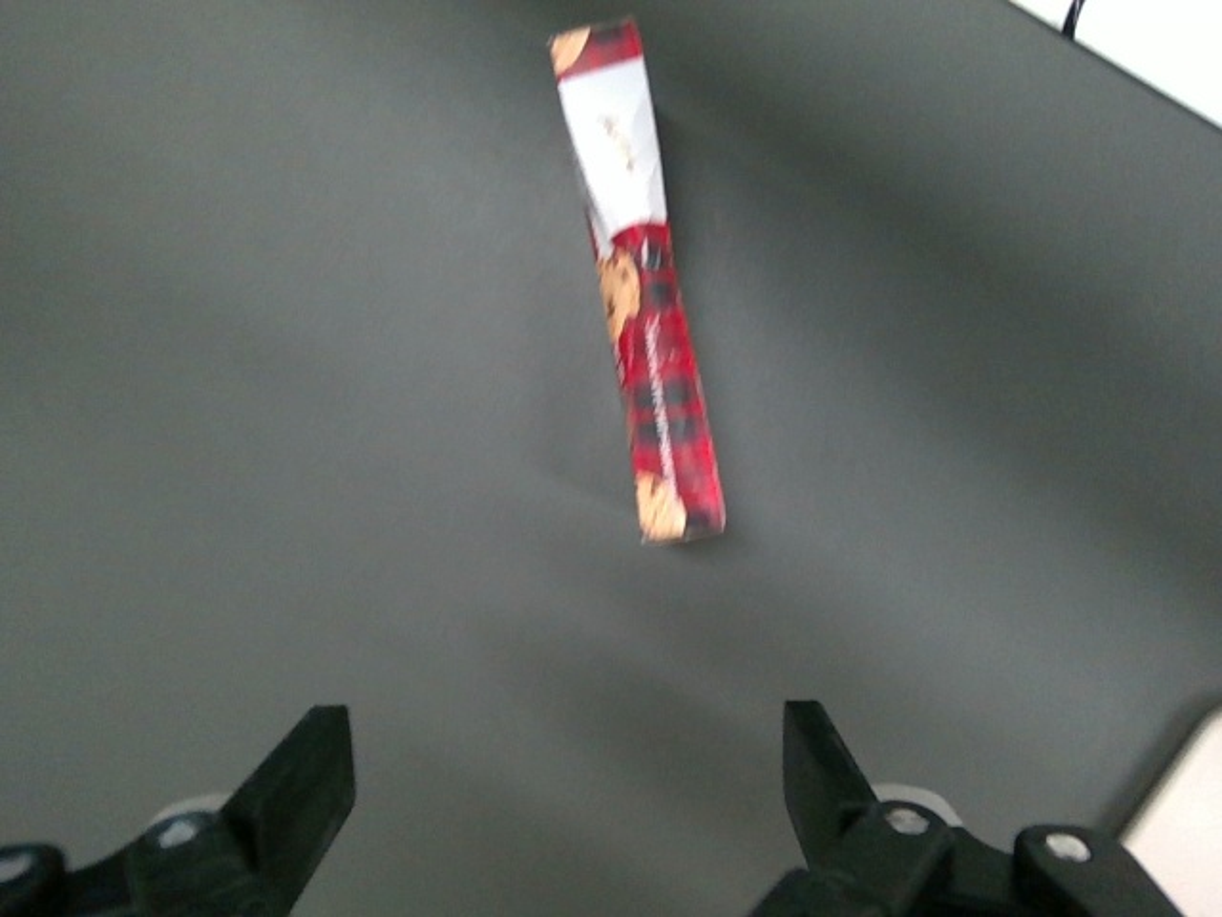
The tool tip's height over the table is 272 mm.
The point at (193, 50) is 0 mm above the table.
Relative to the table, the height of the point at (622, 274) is 82 mm.
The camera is 429 mm above the table.
